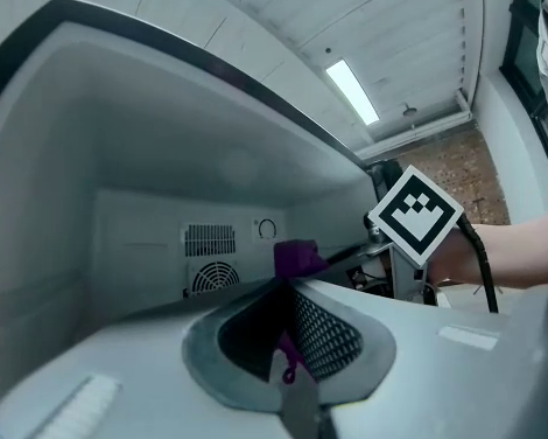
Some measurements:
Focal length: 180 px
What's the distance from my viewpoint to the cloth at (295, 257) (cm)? approx. 21.4 cm
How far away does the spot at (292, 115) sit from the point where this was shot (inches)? approx. 4.9 in
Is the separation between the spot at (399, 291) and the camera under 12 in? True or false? true
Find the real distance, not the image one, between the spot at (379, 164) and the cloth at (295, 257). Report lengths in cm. approx. 21.9 cm
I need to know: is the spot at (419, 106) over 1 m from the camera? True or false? true
